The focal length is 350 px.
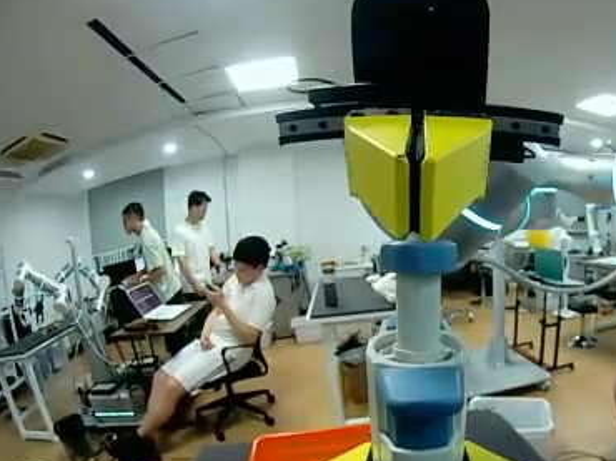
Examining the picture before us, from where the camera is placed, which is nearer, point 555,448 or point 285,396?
point 555,448

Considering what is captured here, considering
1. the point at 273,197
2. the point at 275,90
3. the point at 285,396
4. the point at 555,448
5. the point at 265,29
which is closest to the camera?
the point at 555,448

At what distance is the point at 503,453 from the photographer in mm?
474

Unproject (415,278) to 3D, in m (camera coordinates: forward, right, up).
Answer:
(0.071, 0.023, -0.010)

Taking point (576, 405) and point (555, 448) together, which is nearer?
point (555, 448)

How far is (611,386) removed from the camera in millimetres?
1601

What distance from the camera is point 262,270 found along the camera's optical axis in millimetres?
2273

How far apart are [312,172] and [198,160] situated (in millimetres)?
1828

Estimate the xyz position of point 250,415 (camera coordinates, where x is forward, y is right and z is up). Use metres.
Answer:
(2.224, -0.468, -1.238)

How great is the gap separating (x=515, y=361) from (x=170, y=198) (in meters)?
5.222

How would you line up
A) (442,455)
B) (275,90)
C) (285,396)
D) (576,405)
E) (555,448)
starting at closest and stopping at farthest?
(442,455), (555,448), (576,405), (285,396), (275,90)

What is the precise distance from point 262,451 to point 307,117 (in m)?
0.569

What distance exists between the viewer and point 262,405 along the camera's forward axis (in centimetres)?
235.4

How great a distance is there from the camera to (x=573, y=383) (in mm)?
1801

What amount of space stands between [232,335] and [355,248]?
344.3 cm

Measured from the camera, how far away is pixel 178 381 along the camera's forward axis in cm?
183.5

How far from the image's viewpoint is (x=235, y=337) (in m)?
2.106

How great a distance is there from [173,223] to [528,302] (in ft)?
17.551

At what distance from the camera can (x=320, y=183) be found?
5.319 m

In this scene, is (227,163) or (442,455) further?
(227,163)

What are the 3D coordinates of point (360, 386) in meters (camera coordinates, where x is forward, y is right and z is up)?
(2.197, 0.326, -1.048)

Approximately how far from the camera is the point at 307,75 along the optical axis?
3138 millimetres

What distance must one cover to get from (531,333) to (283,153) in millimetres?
4101
